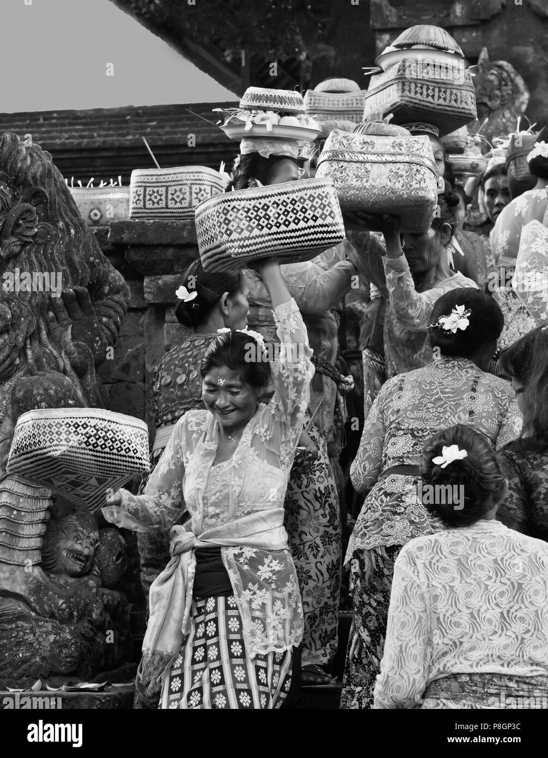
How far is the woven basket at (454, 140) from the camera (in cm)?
807.8
